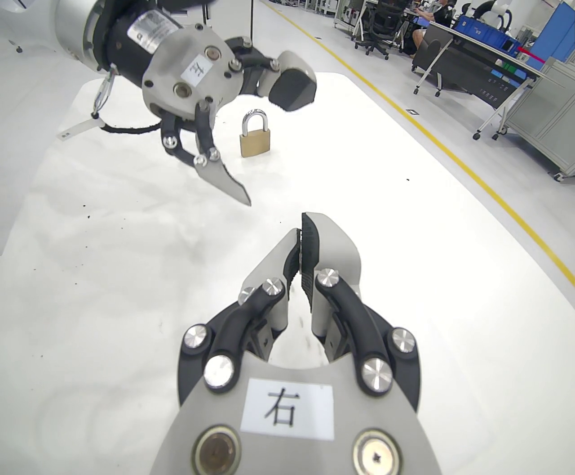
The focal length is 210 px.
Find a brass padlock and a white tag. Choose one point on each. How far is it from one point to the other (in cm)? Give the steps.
Brass padlock: at (255, 137), depth ≈ 29.0 cm
White tag: at (76, 131), depth ≈ 30.0 cm
Difference in the image plane ≈ 28.8 cm
Depth difference = 30.0 − 29.0 = 1.0 cm
Total distance = √(difference in the image plane² + depth difference²) = √(28.8² + 1.0²) = 28.8 cm
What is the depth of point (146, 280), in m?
0.191
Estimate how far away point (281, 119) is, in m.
0.376
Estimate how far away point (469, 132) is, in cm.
219.9
